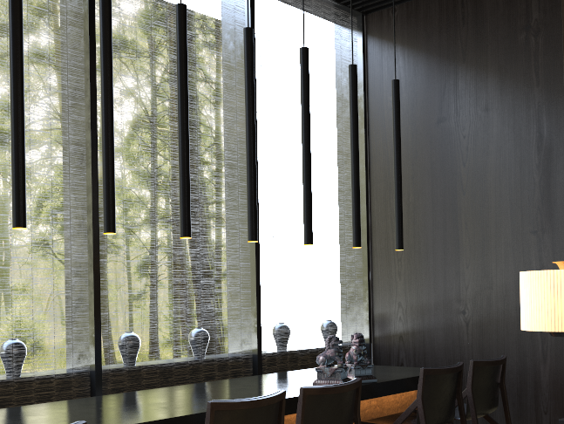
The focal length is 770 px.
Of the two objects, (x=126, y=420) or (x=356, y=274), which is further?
(x=356, y=274)

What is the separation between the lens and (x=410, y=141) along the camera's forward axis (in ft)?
23.4

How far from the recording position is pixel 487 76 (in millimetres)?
6625

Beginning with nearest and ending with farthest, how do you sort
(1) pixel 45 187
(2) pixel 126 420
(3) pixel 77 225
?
(2) pixel 126 420 → (3) pixel 77 225 → (1) pixel 45 187

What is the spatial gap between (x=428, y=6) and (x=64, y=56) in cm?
342

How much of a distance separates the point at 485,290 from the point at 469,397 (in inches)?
74.6

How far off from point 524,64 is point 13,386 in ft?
15.1

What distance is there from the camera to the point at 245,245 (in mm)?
6299

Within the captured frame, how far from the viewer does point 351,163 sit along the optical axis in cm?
536

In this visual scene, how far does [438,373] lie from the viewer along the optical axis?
172 inches

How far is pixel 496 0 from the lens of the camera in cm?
663

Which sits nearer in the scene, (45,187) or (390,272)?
(390,272)

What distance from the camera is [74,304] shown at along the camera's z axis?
5052mm

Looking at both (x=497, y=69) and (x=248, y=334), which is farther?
(x=497, y=69)

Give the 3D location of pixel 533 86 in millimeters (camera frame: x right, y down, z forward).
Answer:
(2058, -1018, 6326)

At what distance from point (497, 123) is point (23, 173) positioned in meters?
4.25

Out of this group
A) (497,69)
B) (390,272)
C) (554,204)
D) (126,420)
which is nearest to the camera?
(126,420)

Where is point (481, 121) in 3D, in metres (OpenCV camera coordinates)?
(1.71, -0.77, 6.63)

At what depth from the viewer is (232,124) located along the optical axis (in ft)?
21.3

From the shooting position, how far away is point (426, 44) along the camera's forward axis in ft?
23.2

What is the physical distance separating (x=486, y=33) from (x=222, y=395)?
4.05 metres

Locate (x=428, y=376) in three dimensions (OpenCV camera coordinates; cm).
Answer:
(85, 95, 436)

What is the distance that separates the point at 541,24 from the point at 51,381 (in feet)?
15.2
